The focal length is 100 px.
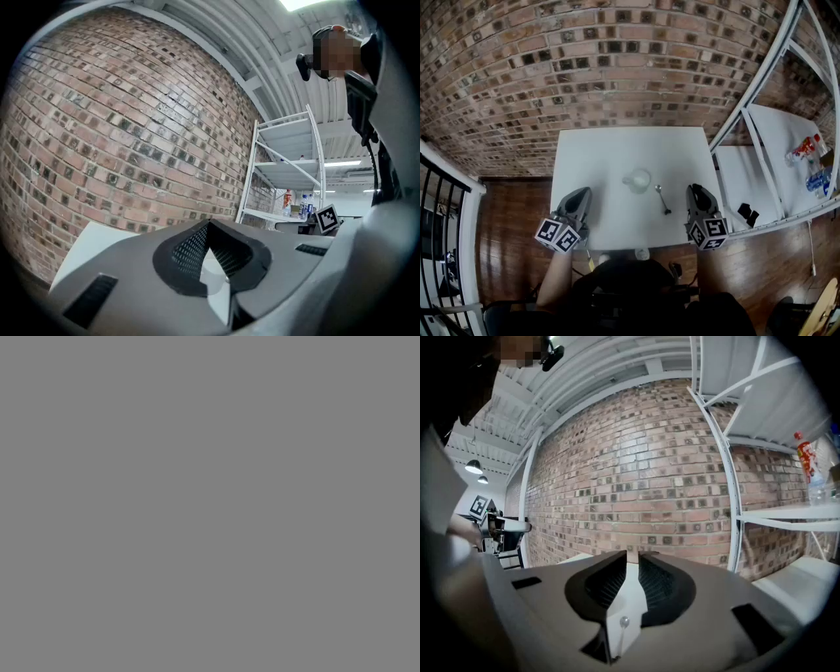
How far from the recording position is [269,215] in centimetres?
61.5

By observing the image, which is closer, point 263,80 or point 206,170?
point 206,170

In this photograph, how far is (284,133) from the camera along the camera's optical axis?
0.898m

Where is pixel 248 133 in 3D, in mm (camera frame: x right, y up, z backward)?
(436, 359, -1027)

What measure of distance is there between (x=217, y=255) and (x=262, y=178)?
3.941 feet

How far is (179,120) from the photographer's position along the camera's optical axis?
537mm

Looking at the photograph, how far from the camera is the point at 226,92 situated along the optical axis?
0.841 meters

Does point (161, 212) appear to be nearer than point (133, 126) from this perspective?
No

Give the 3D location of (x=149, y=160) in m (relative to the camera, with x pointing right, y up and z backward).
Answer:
(-0.287, 0.029, -0.434)

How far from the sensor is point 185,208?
536 mm

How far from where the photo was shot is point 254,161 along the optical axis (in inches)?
42.14

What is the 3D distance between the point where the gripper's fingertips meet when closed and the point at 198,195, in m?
0.508

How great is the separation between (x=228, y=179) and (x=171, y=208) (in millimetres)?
474

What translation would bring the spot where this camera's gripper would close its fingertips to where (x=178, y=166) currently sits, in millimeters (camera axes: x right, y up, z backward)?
(-176, 54, -416)

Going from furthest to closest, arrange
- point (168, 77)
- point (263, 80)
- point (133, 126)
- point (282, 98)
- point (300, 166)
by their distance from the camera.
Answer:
point (282, 98) → point (263, 80) → point (300, 166) → point (168, 77) → point (133, 126)

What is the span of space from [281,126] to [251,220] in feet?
3.565

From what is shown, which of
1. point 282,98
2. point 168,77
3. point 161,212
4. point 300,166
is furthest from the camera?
point 282,98

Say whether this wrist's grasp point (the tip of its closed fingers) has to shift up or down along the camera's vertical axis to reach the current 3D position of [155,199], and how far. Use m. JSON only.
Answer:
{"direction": "down", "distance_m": 0.107}

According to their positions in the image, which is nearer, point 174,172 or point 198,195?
point 174,172

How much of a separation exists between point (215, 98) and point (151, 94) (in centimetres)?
51.1

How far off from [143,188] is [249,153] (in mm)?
974

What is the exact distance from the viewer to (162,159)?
1.554ft

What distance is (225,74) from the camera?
859mm

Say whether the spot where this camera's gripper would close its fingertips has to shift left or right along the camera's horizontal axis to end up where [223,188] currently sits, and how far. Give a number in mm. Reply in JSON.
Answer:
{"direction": "right", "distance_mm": 96}

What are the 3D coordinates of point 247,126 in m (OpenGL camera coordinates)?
(0.413, 0.438, -1.014)

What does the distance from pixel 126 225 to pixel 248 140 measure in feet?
3.901

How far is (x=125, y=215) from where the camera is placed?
340 mm
